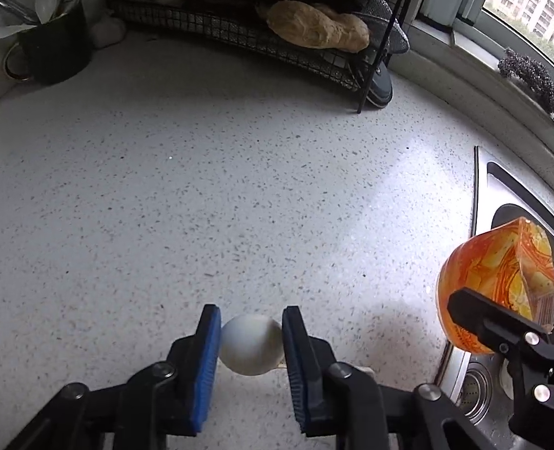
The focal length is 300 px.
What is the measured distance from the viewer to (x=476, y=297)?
0.106 m

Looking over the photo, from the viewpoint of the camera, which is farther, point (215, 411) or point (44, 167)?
point (44, 167)

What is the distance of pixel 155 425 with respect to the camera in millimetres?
50

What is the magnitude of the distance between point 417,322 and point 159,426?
184mm

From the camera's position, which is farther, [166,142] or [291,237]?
[166,142]

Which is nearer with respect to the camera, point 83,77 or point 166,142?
point 166,142

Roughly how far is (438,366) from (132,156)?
28.4 centimetres

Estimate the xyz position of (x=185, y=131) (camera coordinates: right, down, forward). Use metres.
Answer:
(-0.078, -0.082, 0.241)

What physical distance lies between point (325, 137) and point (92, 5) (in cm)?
37.7

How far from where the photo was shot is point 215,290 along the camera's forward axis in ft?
0.582

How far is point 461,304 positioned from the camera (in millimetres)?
114

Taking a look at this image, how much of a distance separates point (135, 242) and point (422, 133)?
0.997ft

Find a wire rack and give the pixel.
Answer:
[245,30]

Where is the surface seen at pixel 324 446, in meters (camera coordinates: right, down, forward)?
(0.031, 0.129, 0.138)

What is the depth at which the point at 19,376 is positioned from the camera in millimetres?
121

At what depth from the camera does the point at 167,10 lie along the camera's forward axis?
28.2 centimetres

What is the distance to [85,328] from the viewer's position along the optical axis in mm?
150

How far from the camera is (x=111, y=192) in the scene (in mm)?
201
